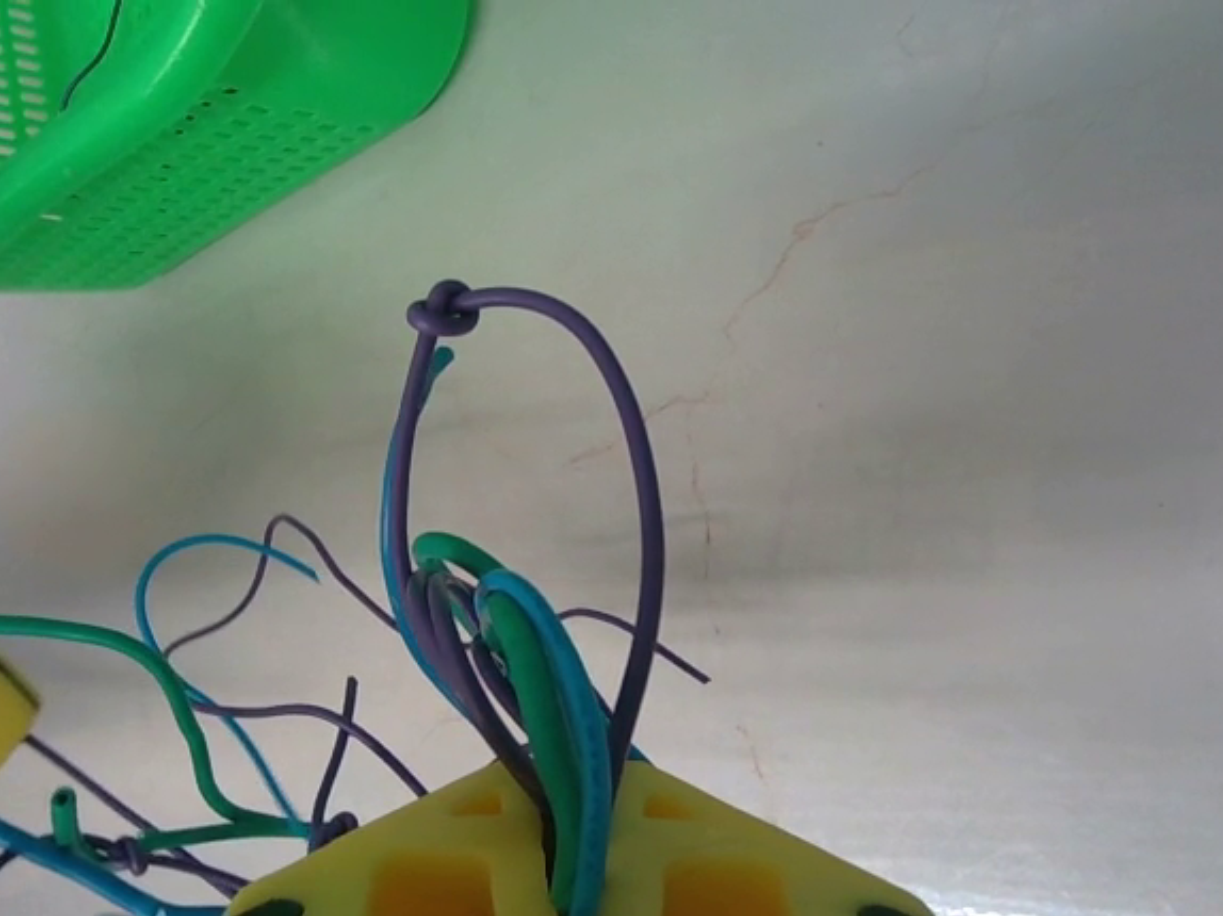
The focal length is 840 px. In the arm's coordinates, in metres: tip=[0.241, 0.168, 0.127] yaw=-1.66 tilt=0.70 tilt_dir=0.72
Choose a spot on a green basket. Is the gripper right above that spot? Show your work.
Green basket: pixel (265, 118)
Going straight down, the gripper lands at: (838, 658)
Offset right in the picture ≈ -0.132 m
Offset up in the picture ≈ 0.134 m
Picture right, in the arm's axes = (cos(yaw), sin(yaw)) = (cos(-1.66), sin(-1.66)) = (-0.089, -0.996)
Picture up, in the arm's axes = (-sin(yaw), cos(yaw)) = (0.996, -0.089)
Move = offset right × picture right + offset up × picture up = -0.132 × (-0.089, -0.996) + 0.134 × (0.996, -0.089) = (0.145, 0.120) m
New position = tip + move = (0.241, 0.168) + (0.145, 0.120) = (0.386, 0.288) m
Distance to move = √(0.145² + 0.120²) = 0.188 m
Lined up (within 0.02 m)? 0.188 ≥ 0.02, so no
